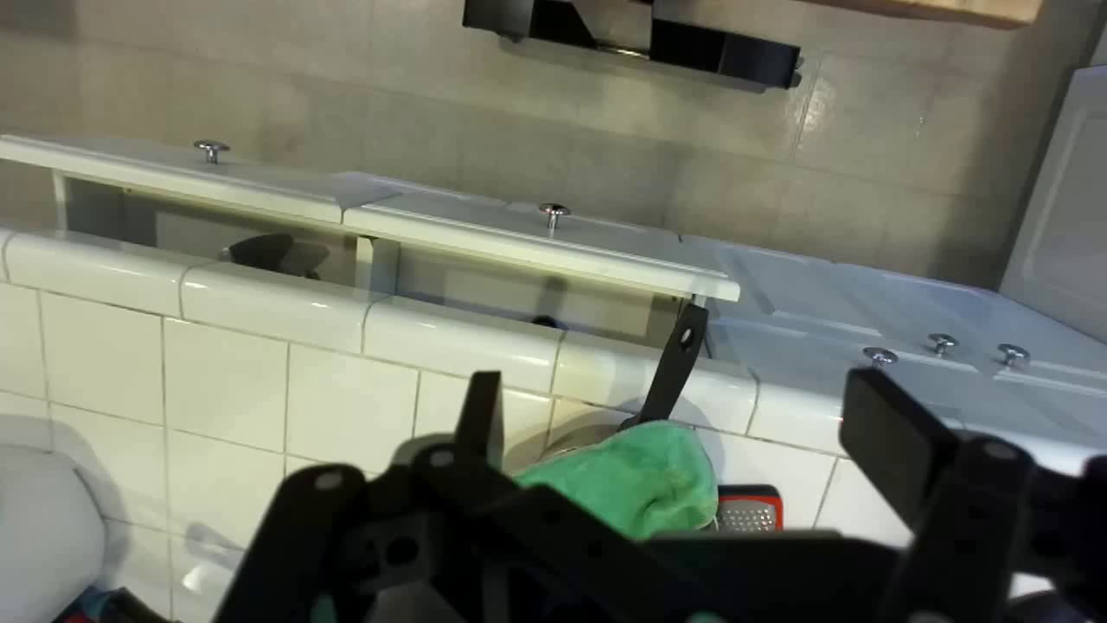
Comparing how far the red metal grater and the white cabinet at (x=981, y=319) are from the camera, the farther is the white cabinet.
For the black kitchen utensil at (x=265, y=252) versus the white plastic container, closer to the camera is the white plastic container.
